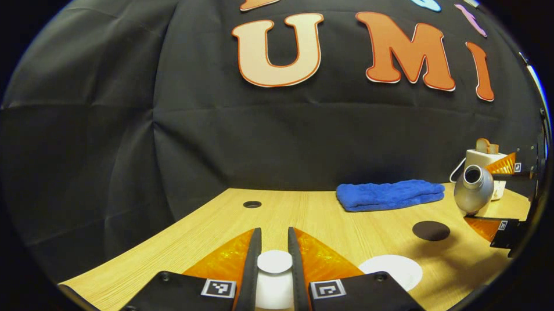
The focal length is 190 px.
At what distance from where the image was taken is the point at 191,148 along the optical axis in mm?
646

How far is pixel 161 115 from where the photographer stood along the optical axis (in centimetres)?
59.2

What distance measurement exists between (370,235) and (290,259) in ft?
1.079

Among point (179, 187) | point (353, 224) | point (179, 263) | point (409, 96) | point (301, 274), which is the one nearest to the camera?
point (301, 274)

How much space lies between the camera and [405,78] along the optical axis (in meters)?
0.459

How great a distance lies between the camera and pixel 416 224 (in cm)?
31.8

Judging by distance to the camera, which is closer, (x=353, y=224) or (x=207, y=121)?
(x=353, y=224)

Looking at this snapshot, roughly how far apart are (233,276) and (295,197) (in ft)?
1.805

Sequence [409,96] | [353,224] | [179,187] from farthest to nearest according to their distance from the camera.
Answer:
[179,187], [409,96], [353,224]

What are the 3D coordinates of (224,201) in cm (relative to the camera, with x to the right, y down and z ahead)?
(-17.0, 17.1, 57.0)

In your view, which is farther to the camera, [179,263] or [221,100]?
[221,100]

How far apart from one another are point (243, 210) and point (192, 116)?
0.416m

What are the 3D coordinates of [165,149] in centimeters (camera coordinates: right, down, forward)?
(-42.8, -2.3, 62.4)

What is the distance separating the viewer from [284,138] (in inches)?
24.02

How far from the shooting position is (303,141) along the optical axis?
0.604 meters

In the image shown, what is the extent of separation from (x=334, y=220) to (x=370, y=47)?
24.07 inches

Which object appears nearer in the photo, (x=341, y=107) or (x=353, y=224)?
(x=353, y=224)

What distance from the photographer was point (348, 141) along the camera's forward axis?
1.888 ft

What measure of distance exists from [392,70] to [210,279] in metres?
0.685

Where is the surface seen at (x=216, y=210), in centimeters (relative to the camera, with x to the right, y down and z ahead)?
(-17.5, 18.1, 49.7)

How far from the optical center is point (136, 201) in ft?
1.676

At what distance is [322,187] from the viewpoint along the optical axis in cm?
64.5

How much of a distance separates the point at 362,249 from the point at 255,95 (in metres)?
0.566
